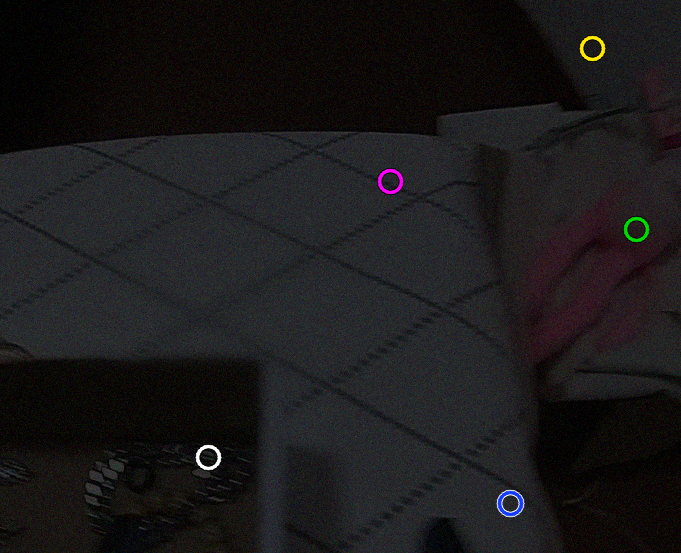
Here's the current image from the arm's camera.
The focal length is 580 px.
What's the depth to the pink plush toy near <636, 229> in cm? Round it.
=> 60
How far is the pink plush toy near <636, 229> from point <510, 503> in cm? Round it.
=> 50
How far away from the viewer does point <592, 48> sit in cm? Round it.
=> 91
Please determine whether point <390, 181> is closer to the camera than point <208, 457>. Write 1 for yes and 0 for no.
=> 0
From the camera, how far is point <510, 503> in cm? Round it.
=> 21
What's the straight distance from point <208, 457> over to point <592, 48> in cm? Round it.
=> 99
